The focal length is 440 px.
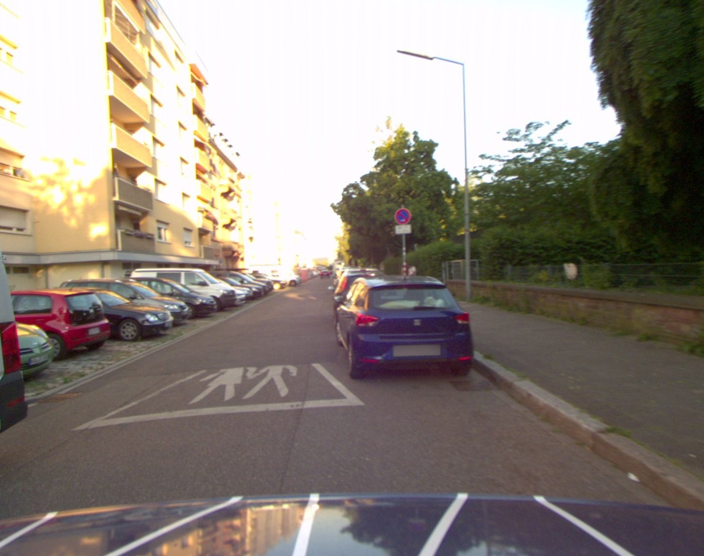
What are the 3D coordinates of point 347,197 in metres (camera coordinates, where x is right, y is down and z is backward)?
(-0.61, -6.95, -37.92)

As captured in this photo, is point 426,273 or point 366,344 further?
point 426,273

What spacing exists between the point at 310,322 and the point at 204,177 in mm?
27932

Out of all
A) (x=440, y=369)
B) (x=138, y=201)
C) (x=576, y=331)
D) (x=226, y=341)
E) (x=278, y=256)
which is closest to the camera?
(x=440, y=369)

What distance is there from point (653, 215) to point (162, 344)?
11139mm

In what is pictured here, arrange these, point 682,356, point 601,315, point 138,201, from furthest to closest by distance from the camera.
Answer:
1. point 138,201
2. point 601,315
3. point 682,356

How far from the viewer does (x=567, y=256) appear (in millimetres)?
14954

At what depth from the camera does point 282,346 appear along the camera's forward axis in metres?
9.91

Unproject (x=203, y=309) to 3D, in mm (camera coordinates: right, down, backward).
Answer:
(-5818, 1237, -16479)

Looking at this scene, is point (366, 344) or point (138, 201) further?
point (138, 201)

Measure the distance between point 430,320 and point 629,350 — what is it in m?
3.57

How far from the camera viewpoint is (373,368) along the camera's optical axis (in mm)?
5688

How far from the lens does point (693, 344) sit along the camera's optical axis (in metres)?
6.45

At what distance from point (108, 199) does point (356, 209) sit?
2053 cm

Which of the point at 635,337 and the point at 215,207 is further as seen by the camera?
the point at 215,207

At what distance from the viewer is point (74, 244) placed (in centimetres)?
2109

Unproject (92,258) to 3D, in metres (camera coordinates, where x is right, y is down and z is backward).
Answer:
(-12.88, -0.96, -20.48)

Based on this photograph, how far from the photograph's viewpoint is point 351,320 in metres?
6.75

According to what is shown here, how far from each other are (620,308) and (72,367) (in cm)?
1057

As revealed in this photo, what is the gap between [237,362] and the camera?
27.3 ft

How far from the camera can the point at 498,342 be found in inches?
346

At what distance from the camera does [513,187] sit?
1764 cm

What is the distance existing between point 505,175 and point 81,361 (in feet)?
54.2
